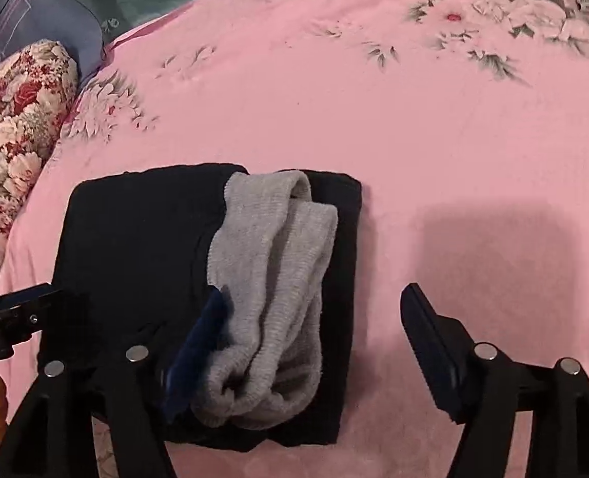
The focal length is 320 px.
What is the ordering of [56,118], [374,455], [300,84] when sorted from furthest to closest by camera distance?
[56,118], [300,84], [374,455]

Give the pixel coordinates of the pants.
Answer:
[132,254]

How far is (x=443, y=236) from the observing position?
0.516ft

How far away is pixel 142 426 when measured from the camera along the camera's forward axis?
0.173 ft

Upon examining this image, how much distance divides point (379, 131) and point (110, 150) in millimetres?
324

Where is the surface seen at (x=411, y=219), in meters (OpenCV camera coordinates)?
(0.066, -0.010, 0.169)

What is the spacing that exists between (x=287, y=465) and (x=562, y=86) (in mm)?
326

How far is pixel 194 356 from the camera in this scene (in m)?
0.083

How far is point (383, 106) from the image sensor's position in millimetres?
218

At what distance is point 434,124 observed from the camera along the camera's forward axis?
194 millimetres

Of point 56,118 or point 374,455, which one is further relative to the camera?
point 56,118

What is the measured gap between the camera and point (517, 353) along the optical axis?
0.376ft

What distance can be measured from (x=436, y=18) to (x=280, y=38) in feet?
0.574

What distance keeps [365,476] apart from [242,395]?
0.078m

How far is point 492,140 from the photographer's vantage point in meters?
0.172

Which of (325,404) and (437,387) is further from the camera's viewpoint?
(325,404)

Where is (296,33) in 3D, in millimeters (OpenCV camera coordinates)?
(-1, -227, 297)

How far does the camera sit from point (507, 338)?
0.120 meters
